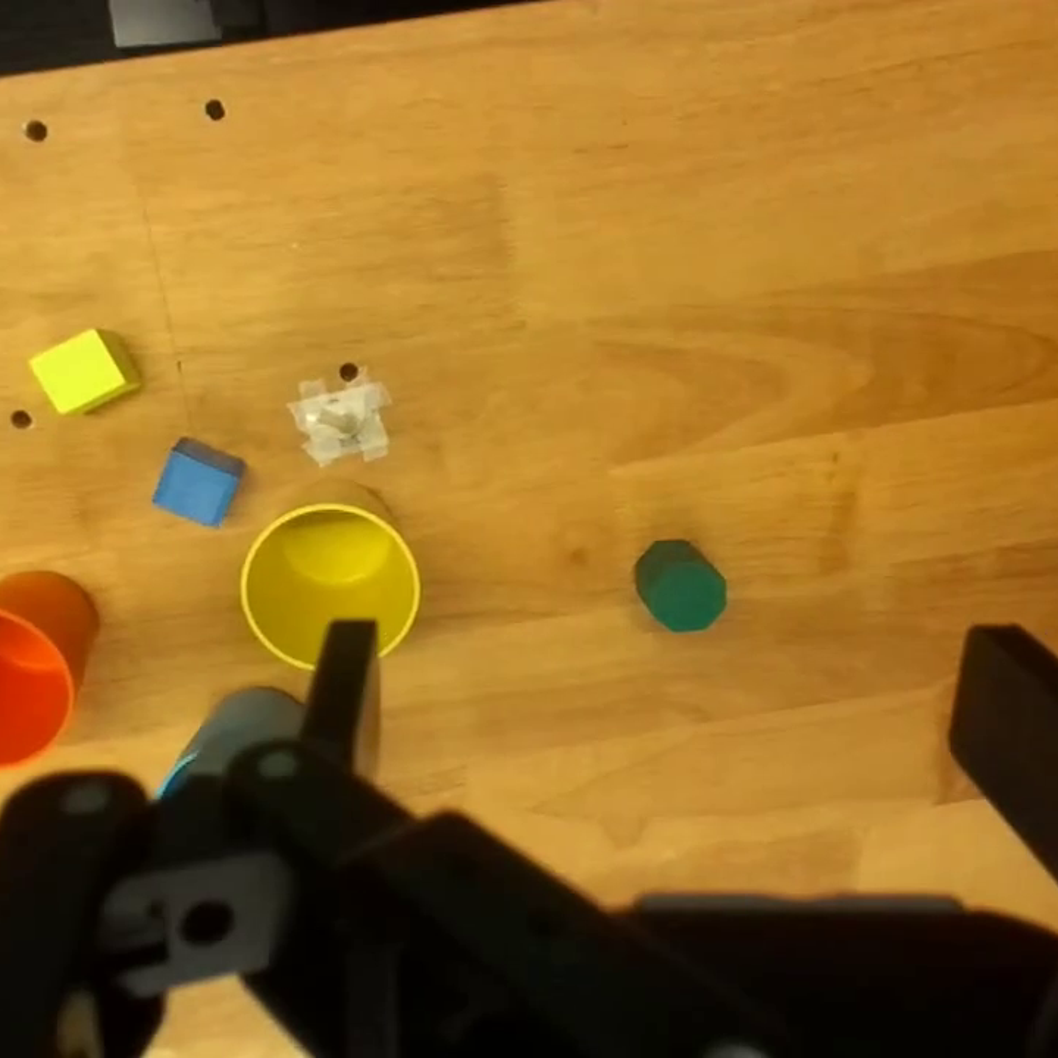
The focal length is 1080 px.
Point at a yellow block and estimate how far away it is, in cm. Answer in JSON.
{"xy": [81, 369], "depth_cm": 49.0}
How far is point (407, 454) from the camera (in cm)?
54.2
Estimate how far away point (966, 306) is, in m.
0.538
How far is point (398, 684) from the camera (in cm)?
57.8
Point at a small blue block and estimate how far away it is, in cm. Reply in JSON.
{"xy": [199, 482], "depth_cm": 50.9}
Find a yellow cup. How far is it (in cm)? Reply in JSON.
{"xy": [329, 570], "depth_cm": 55.5}
